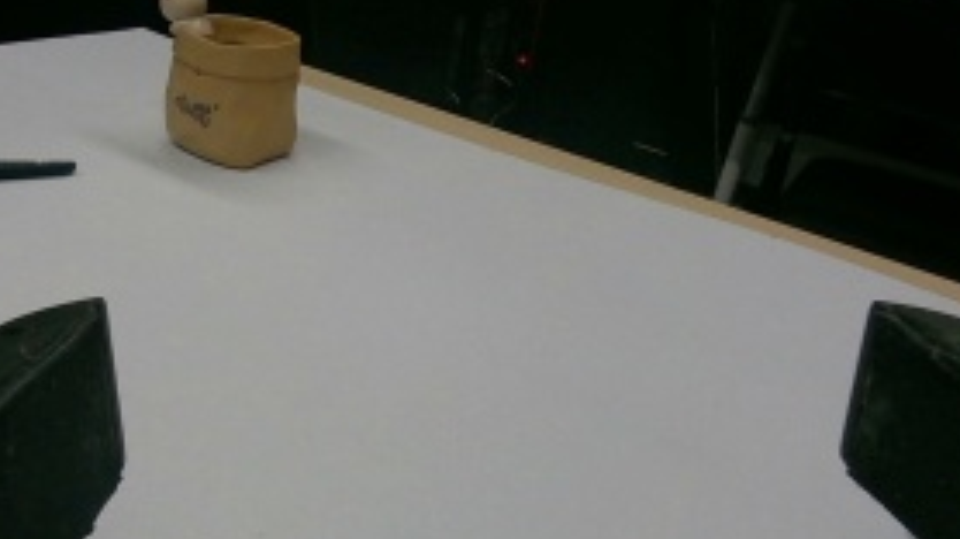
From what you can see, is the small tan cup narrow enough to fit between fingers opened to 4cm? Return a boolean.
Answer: False
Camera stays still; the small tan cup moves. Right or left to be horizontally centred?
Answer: right
